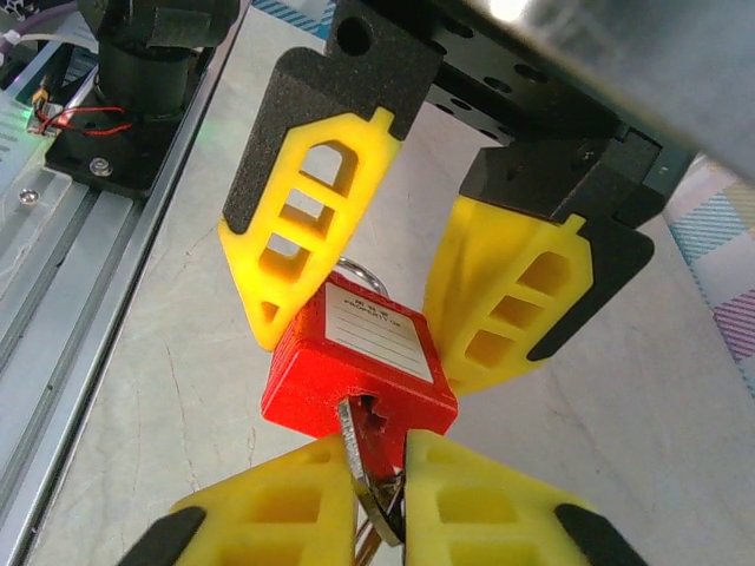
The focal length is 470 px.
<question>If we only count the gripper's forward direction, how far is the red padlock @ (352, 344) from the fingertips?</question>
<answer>Approximately 0.6 inches</answer>
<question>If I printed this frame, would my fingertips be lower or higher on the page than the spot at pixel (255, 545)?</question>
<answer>Higher</answer>
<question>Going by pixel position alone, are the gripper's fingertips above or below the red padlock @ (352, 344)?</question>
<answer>Below</answer>
